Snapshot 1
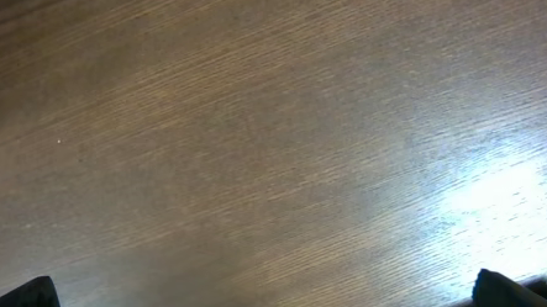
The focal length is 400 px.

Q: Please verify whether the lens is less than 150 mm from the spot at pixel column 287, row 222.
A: no
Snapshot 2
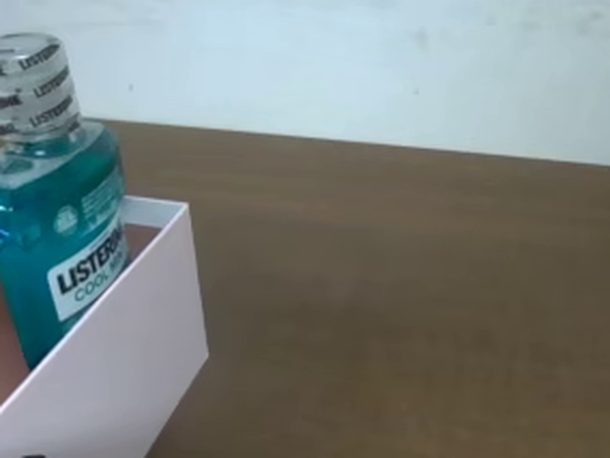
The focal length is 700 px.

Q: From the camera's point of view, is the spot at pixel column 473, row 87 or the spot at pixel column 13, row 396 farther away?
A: the spot at pixel column 473, row 87
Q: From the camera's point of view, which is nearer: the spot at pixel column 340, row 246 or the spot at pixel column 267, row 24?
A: the spot at pixel column 340, row 246
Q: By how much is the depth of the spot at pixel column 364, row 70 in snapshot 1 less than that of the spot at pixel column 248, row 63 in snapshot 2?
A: 349 mm
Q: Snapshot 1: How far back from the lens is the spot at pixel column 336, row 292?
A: about 306 mm
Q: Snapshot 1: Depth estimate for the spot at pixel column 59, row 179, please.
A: about 288 mm
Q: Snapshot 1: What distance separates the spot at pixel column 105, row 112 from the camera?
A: about 280 mm
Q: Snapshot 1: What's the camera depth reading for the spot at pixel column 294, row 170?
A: about 289 mm
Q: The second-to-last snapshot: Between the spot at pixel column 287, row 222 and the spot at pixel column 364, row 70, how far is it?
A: about 121 mm
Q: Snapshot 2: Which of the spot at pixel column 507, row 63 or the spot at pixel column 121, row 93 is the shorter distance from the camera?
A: the spot at pixel column 507, row 63
